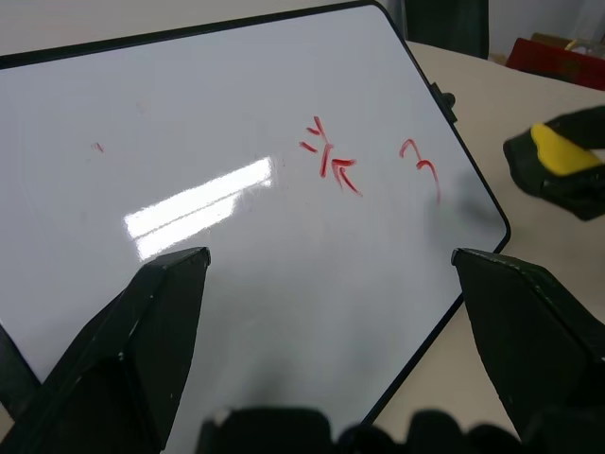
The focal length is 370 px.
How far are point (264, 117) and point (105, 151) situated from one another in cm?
7.6

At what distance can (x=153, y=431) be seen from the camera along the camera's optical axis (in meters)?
0.07

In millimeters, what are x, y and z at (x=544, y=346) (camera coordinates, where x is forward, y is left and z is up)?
(68, -45, -22)

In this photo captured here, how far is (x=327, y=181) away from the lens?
0.20 metres

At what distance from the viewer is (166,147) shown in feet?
0.51

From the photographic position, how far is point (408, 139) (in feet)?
0.78

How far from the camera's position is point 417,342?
0.20 m

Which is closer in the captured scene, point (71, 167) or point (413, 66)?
point (71, 167)

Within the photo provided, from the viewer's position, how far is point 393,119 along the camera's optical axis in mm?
234

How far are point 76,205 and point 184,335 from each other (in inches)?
3.11

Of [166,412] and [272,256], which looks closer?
[166,412]

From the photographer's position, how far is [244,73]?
0.609 ft

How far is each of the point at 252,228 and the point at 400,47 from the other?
0.597 feet

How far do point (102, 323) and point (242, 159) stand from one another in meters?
0.12

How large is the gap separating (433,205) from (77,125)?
194mm

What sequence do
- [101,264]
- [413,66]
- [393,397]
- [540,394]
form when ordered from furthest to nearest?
1. [413,66]
2. [393,397]
3. [101,264]
4. [540,394]

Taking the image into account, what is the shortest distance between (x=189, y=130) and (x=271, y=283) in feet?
0.25

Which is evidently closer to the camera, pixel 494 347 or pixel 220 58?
pixel 494 347

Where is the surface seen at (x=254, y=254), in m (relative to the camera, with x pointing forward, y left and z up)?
(0.161, 0.020, -0.011)

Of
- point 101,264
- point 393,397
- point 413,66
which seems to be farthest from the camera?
point 413,66

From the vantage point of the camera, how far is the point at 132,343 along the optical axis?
6.0 centimetres

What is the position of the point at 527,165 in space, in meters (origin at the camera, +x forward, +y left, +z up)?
(0.192, -0.117, 0.032)

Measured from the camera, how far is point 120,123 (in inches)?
5.81
